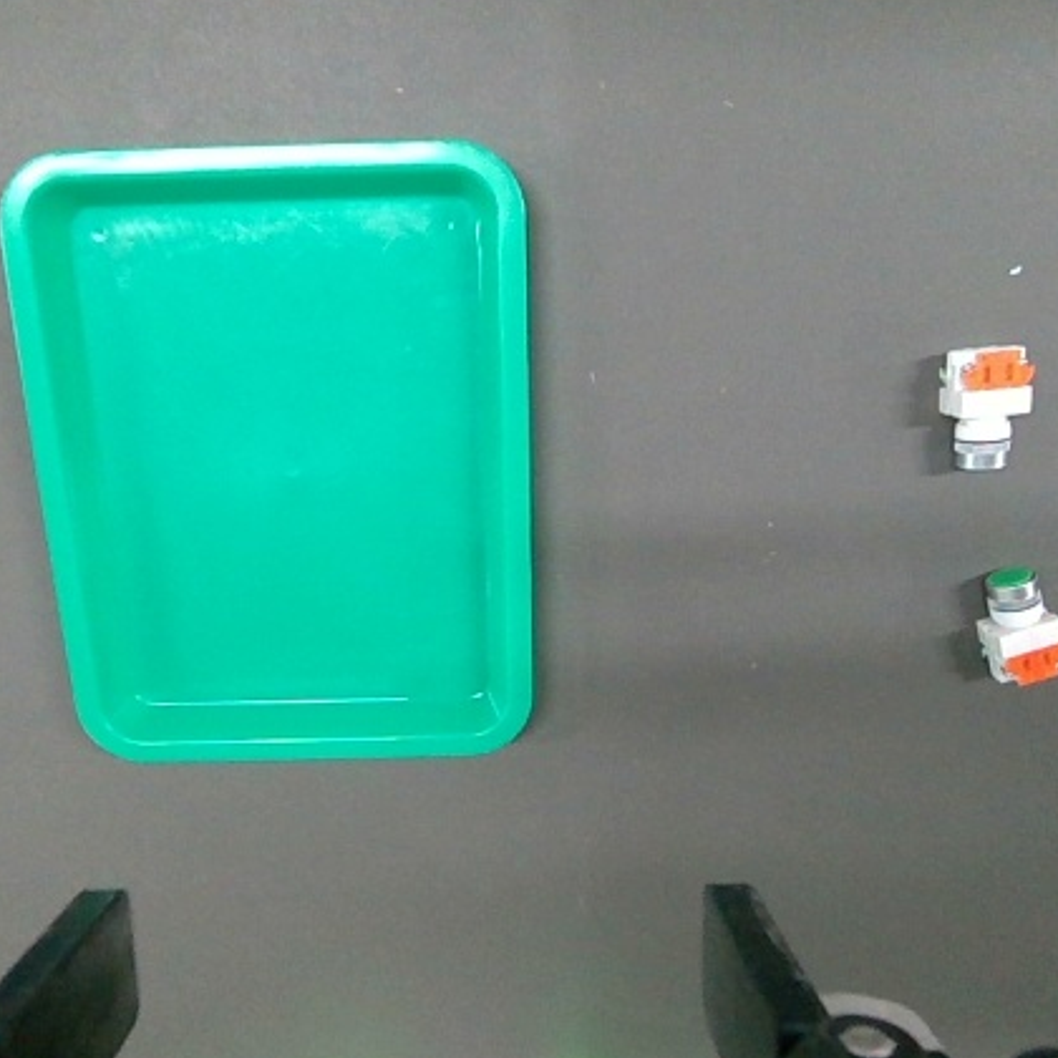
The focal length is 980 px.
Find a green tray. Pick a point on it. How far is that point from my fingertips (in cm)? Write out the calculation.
Where the fingertips would meet: pixel (422, 951), depth ~ 16.4 cm
Green tray: pixel (275, 447), depth ~ 54.4 cm
Forward = object depth - fingertip depth = 54.4 - 16.4 = 38.0 cm
Right of the fingertips ~ -10.5 cm
Down from the fingertips ~ -13.8 cm
Distance = sqrt(forward**2 + right**2 + down**2) = sqrt(38.0**2 + (-10.5)**2 + (-13.8)**2) = 41.8 cm
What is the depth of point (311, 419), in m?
0.540
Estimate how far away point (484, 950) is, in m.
0.644
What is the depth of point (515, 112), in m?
0.495
